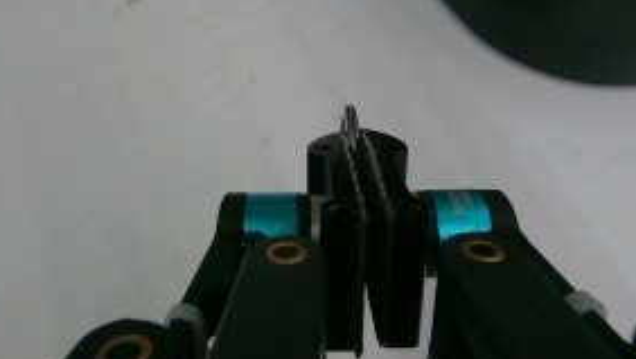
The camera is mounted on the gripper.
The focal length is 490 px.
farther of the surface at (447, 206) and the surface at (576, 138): the surface at (576, 138)
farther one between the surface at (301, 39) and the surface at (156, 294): the surface at (301, 39)
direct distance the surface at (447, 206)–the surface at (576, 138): 15.4 cm
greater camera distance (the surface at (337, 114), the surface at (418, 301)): the surface at (337, 114)
